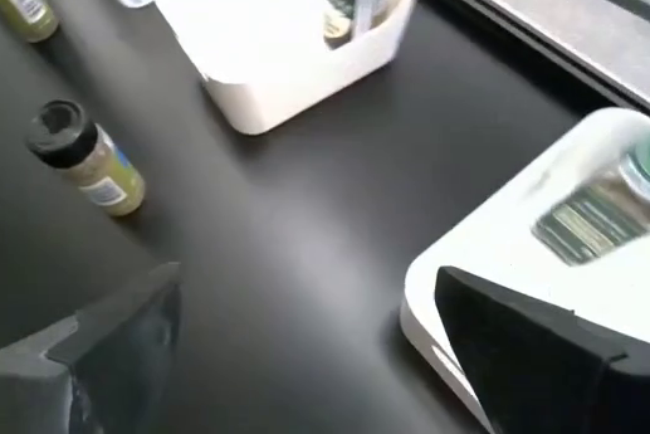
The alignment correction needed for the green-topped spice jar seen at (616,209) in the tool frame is 18.3 cm right and 2.5 cm down.
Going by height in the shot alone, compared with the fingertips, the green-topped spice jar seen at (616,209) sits higher.
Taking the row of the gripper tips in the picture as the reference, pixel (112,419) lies below it.
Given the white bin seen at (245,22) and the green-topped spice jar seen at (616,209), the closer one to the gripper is the green-topped spice jar.
